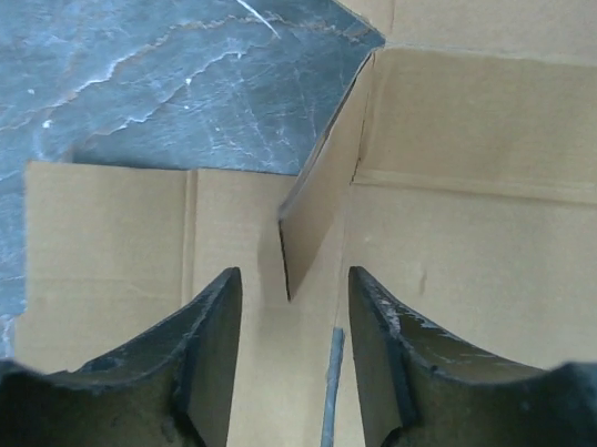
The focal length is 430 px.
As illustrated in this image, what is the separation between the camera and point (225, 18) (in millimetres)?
164

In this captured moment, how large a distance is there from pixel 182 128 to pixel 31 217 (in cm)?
7.8

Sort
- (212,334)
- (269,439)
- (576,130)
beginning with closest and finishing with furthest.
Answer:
1. (212,334)
2. (576,130)
3. (269,439)

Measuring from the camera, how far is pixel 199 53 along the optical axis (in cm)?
16.7

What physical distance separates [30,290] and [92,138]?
0.240 ft

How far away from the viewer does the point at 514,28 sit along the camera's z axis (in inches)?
6.04

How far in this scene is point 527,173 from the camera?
15.9 centimetres

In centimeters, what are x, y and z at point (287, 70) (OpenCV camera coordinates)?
(-0.4, -5.8, 16.4)

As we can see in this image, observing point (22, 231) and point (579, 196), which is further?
point (22, 231)

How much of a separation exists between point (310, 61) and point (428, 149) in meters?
0.06

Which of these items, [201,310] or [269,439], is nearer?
[201,310]

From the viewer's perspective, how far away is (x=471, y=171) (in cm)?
16.1

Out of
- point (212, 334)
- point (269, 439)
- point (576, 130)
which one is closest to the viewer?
point (212, 334)

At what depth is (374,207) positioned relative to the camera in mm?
167

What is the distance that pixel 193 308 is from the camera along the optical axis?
107mm

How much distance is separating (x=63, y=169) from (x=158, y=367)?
13.8 centimetres

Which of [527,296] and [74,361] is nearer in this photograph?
[527,296]

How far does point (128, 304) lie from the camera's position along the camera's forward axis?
0.603 ft

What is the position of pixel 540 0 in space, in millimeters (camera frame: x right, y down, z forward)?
(86, -79, 152)

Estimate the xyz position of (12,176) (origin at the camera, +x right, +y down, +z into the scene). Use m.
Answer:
(-0.121, -0.020, 0.181)

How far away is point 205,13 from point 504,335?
17.0cm

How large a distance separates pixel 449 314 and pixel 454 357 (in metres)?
0.10

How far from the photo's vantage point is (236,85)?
16.7 centimetres
